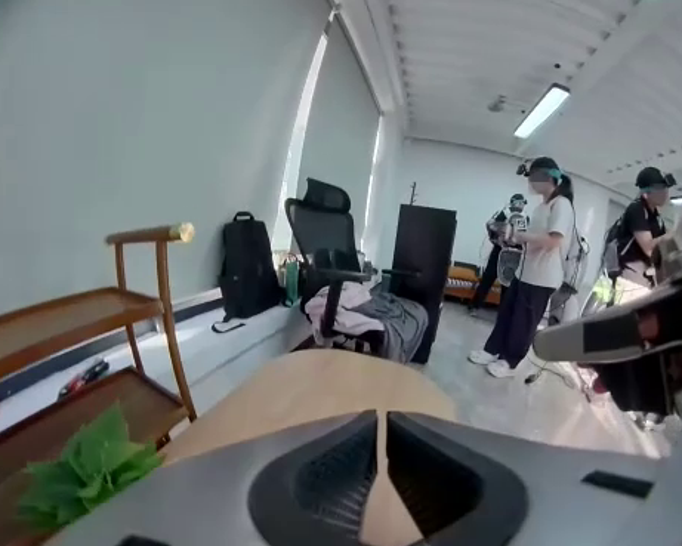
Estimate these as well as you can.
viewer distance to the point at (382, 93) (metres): 2.48
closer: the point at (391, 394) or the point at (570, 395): point at (391, 394)
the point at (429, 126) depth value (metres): 3.50
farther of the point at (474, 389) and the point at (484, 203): point at (484, 203)
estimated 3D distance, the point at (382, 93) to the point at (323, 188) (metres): 2.18
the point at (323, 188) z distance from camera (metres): 1.35
